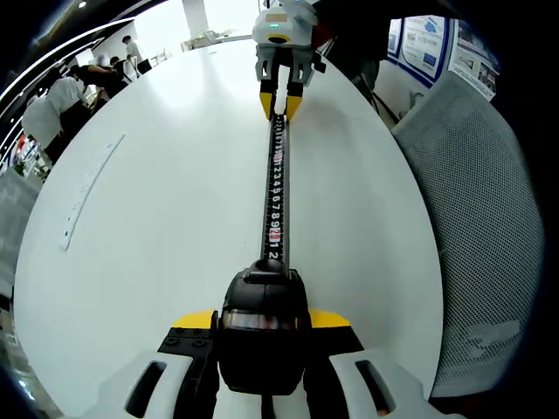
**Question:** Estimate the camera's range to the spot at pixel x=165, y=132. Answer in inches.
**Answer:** approx. 11.6 inches

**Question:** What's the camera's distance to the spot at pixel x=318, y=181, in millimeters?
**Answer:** approx. 206 millimeters

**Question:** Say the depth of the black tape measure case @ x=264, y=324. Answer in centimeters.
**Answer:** approx. 7.1 centimeters

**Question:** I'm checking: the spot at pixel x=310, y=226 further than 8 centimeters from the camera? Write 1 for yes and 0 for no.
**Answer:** 1

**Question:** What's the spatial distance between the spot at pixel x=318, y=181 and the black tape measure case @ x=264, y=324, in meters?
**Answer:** approx. 0.173 meters

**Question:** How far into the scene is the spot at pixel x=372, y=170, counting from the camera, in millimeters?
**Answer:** approx. 209 millimeters

